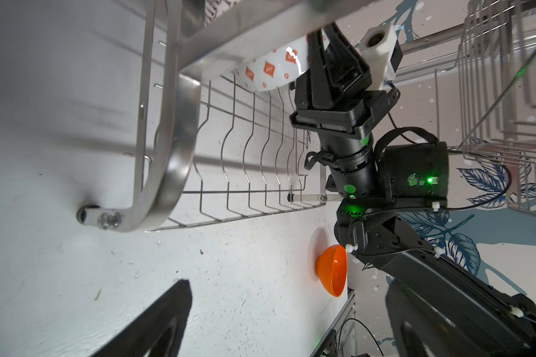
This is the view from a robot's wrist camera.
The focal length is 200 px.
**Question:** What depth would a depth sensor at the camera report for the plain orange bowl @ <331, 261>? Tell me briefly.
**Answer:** Looks like 47.3 cm.

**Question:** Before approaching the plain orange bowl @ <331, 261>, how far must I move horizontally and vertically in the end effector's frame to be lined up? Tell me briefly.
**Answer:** Go 10.7 cm to the right and 29.7 cm down.

